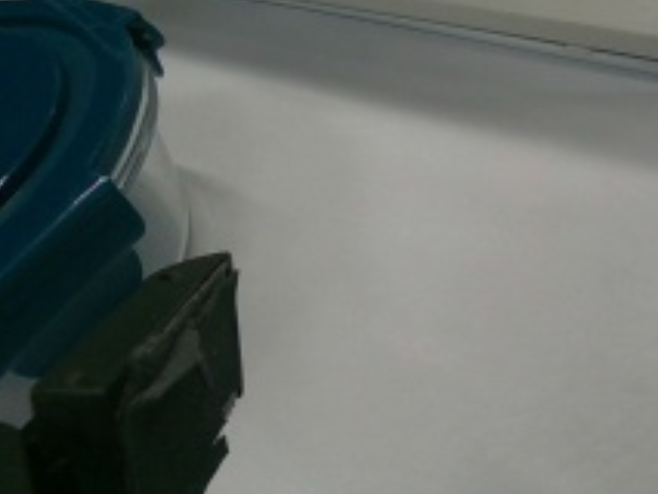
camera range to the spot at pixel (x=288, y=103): 27.2 cm
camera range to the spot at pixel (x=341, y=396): 18.5 cm
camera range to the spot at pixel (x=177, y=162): 26.9 cm
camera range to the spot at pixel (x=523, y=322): 18.1 cm
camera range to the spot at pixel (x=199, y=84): 29.8 cm
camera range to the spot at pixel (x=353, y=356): 19.2 cm
